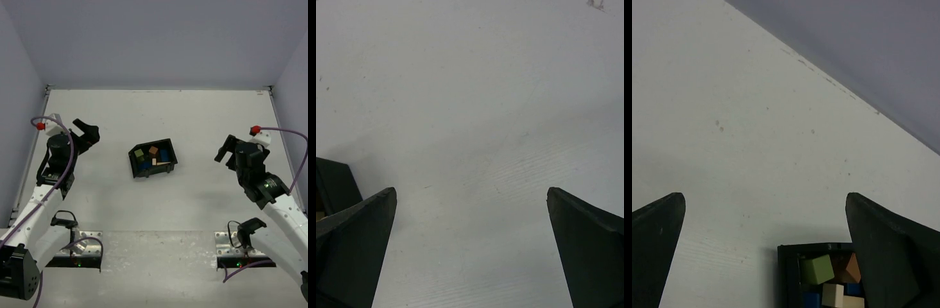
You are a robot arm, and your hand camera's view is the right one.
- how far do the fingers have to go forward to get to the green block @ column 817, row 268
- 4.6 cm
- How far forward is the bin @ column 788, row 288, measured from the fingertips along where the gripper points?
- 2.7 cm
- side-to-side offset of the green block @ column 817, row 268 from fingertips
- Right: 5.8 cm
